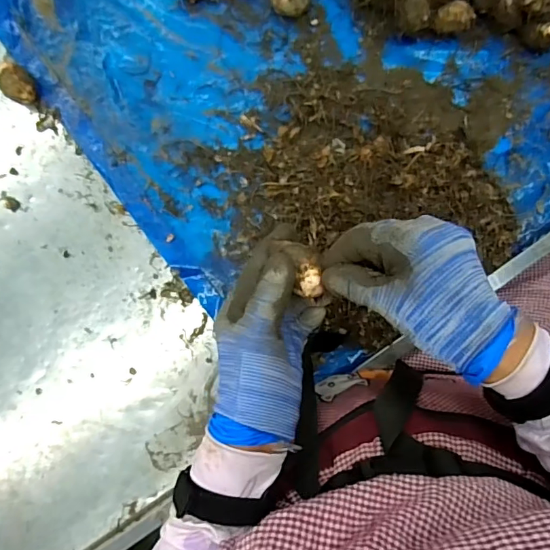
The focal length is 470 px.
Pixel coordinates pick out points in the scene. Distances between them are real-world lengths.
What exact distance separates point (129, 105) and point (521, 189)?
46.0 centimetres

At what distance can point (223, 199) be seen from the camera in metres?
0.550

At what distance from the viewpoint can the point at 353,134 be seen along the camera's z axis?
54.5 cm

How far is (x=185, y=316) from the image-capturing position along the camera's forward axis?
55.3cm

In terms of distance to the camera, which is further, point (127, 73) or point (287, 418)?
point (127, 73)

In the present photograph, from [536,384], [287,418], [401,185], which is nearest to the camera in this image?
[536,384]

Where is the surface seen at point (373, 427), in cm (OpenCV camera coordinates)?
(8.3, 12.8, 38.4)

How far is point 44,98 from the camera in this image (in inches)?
21.33

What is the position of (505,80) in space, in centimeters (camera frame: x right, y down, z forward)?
(26.7, -22.3, 54.5)

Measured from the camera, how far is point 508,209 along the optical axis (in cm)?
54.3

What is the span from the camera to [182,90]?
1.786 feet

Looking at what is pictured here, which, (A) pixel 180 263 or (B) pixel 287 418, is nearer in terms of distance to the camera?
(B) pixel 287 418

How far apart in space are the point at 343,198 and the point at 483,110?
0.665ft

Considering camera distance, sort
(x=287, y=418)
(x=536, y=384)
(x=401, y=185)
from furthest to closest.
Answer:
(x=401, y=185) → (x=287, y=418) → (x=536, y=384)

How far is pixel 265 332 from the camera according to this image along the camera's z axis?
339 mm

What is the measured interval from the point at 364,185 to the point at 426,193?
0.071m

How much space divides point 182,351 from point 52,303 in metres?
0.154

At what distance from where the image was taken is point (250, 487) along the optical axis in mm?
339

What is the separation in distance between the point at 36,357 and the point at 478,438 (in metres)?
0.477

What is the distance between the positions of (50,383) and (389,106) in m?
0.499

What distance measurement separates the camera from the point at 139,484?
55.8 centimetres

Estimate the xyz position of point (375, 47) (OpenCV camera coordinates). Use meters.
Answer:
(0.115, -0.255, 0.548)
